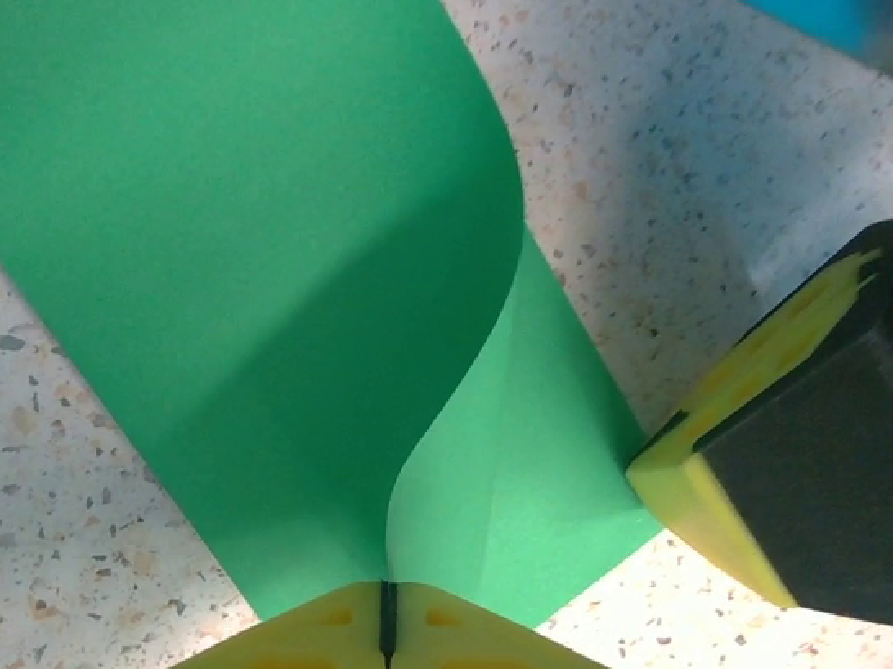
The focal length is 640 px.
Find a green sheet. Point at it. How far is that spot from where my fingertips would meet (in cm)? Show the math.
Where the fingertips would meet: pixel (389, 619), depth ~ 9.3 cm
Green sheet: pixel (252, 198), depth ~ 12.8 cm
Forward = object depth - fingertip depth = 12.8 - 9.3 = 3.5 cm
Right of the fingertips ~ -2.7 cm
Down from the fingertips ~ -7.2 cm
Distance = sqrt(forward**2 + right**2 + down**2) = sqrt(3.5**2 + (-2.7)**2 + (-7.2)**2) = 8.4 cm
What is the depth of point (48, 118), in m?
0.119
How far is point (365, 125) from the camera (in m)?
0.133
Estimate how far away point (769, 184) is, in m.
0.156
